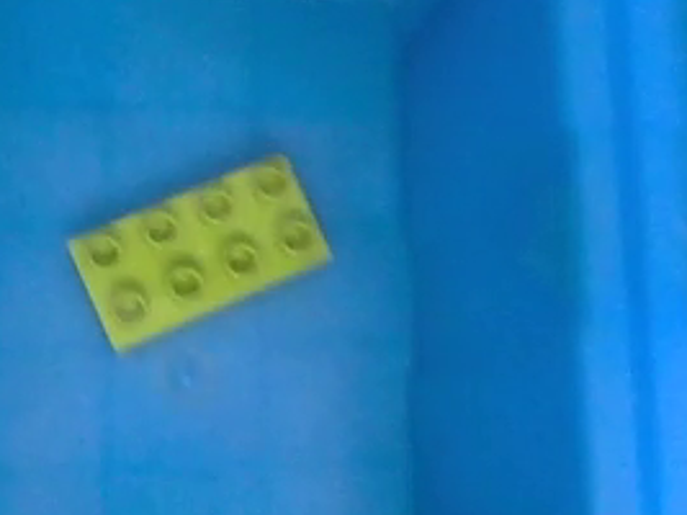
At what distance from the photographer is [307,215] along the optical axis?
0.909 ft

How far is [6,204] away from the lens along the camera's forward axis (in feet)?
0.889

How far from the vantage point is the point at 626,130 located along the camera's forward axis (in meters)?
0.189

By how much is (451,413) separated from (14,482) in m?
0.115

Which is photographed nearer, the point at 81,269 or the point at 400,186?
the point at 81,269

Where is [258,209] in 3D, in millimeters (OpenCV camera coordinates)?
(-23, -13, 275)

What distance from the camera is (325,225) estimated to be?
0.942 feet

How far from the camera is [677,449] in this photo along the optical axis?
0.179 m

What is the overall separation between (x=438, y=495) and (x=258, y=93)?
0.401 feet

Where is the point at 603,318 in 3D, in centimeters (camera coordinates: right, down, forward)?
(4.6, 1.1, 18.1)

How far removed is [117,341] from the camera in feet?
0.863

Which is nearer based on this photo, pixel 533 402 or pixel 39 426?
pixel 533 402

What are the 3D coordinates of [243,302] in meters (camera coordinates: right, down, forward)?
(-0.028, 0.013, 0.278)

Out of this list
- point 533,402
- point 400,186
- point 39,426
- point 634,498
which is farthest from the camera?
point 400,186

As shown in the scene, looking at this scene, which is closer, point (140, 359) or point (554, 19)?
point (554, 19)

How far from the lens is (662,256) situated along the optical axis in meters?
0.185

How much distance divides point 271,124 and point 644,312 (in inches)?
5.44

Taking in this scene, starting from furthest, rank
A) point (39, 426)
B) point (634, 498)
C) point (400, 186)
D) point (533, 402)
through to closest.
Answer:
point (400, 186) > point (39, 426) > point (533, 402) > point (634, 498)

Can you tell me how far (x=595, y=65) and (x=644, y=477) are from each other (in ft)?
0.244

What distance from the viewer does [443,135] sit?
0.259 metres

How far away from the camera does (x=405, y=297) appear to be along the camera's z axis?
11.29 inches

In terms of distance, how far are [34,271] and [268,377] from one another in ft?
0.229
